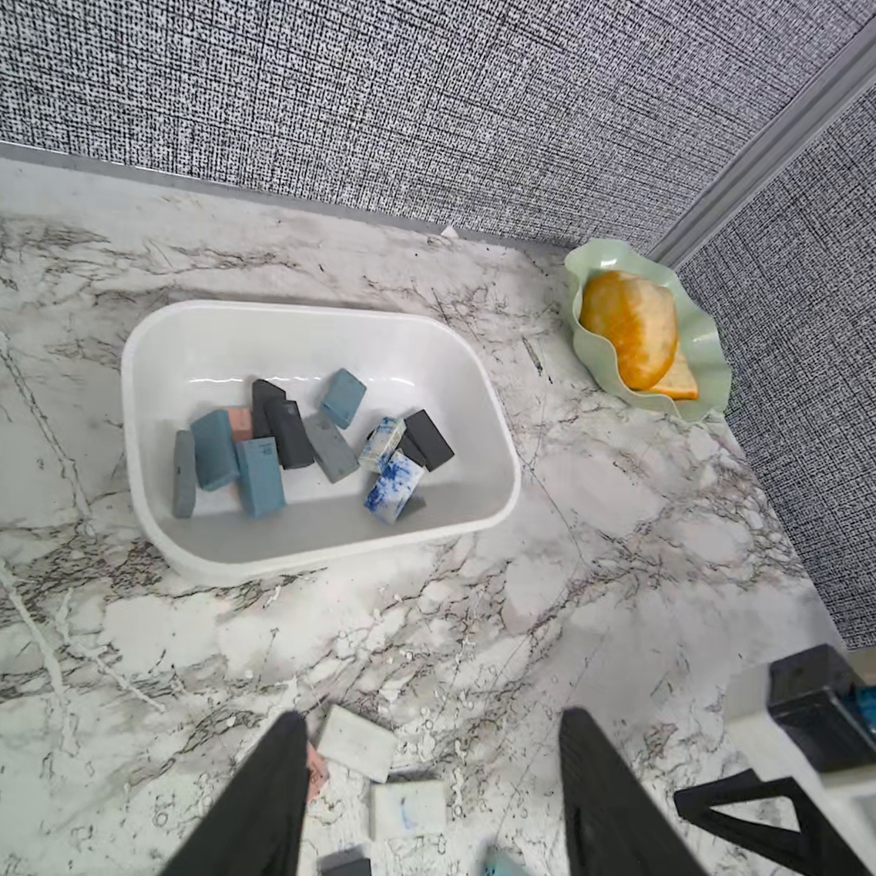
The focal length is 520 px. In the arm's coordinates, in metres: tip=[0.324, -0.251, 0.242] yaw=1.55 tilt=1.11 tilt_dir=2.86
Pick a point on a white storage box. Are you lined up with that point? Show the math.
White storage box: pixel (196, 356)
Going straight down, the gripper lands at: (225, 774)
Offset right in the picture ≈ -0.065 m
Offset up in the picture ≈ 0.217 m
Picture right, in the arm's axes = (cos(yaw), sin(yaw)) = (cos(1.55), sin(1.55)) = (0.021, 1.000)
Picture up, in the arm's axes = (-sin(yaw), cos(yaw)) = (-1.000, 0.021)
Move = offset right * picture right + offset up * picture up = -0.065 * (0.021, 1.000) + 0.217 * (-1.000, 0.021) = (-0.218, -0.060) m
Goal = tip + move = (0.324, -0.251) + (-0.218, -0.060) = (0.106, -0.311) m
Length of the move = sqrt((-0.218)^2 + (-0.060)^2) = 0.226 m
Lined up (within 0.02 m)? 0.226 >= 0.02, so no
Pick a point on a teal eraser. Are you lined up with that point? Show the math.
Teal eraser: pixel (263, 494)
Going straight down, the gripper lands at: (225, 774)
Offset right in the picture ≈ -0.008 m (as if seen from straight overhead; perspective puts the point's pixel right of the landing spot)
Offset up in the picture ≈ 0.139 m
Picture right, in the arm's axes = (cos(yaw), sin(yaw)) = (cos(1.55), sin(1.55)) = (0.021, 1.000)
Picture up, in the arm's axes = (-sin(yaw), cos(yaw)) = (-1.000, 0.021)
Move = offset right * picture right + offset up * picture up = -0.008 * (0.021, 1.000) + 0.139 * (-1.000, 0.021) = (-0.139, -0.005) m
Goal = tip + move = (0.324, -0.251) + (-0.139, -0.005) = (0.185, -0.256) m
Length of the move = sqrt((-0.139)^2 + (-0.005)^2) = 0.139 m
Lined up (within 0.02 m)? 0.139 >= 0.02, so no
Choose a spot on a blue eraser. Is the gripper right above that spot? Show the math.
Blue eraser: pixel (216, 461)
Going straight down, the gripper lands at: (225, 774)
Offset right in the picture ≈ -0.038 m
Offset up in the picture ≈ 0.153 m
Picture right, in the arm's axes = (cos(yaw), sin(yaw)) = (cos(1.55), sin(1.55)) = (0.021, 1.000)
Picture up, in the arm's axes = (-sin(yaw), cos(yaw)) = (-1.000, 0.021)
Move = offset right * picture right + offset up * picture up = -0.038 * (0.021, 1.000) + 0.153 * (-1.000, 0.021) = (-0.154, -0.035) m
Goal = tip + move = (0.324, -0.251) + (-0.154, -0.035) = (0.170, -0.286) m
Length of the move = sqrt((-0.154)^2 + (-0.035)^2) = 0.158 m
Lined up (within 0.02 m)? 0.158 >= 0.02, so no
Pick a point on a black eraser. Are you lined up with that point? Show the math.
Black eraser: pixel (421, 433)
Going straight down, the gripper lands at: (225, 774)
Offset right in the picture ≈ 0.104 m
Offset up in the picture ≈ 0.215 m
Picture right, in the arm's axes = (cos(yaw), sin(yaw)) = (cos(1.55), sin(1.55)) = (0.021, 1.000)
Picture up, in the arm's axes = (-sin(yaw), cos(yaw)) = (-1.000, 0.021)
Move = offset right * picture right + offset up * picture up = 0.104 * (0.021, 1.000) + 0.215 * (-1.000, 0.021) = (-0.213, 0.109) m
Goal = tip + move = (0.324, -0.251) + (-0.213, 0.109) = (0.111, -0.142) m
Length of the move = sqrt((-0.213)^2 + 0.109^2) = 0.239 m
Lined up (within 0.02 m)? 0.239 >= 0.02, so no
